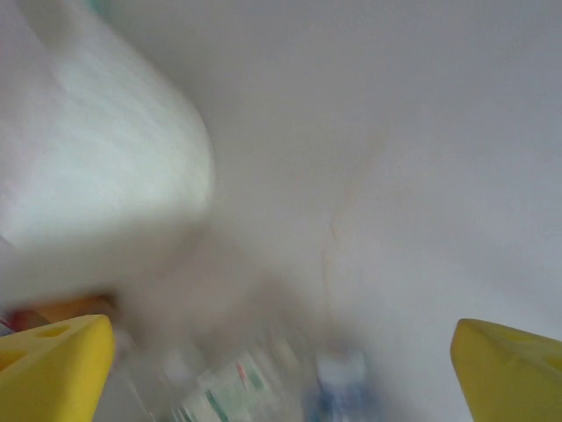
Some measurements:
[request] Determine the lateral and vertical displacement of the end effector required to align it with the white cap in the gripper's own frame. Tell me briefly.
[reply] 0.045 metres right and 0.156 metres down.
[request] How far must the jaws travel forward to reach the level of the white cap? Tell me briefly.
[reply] Something like 0.114 metres.
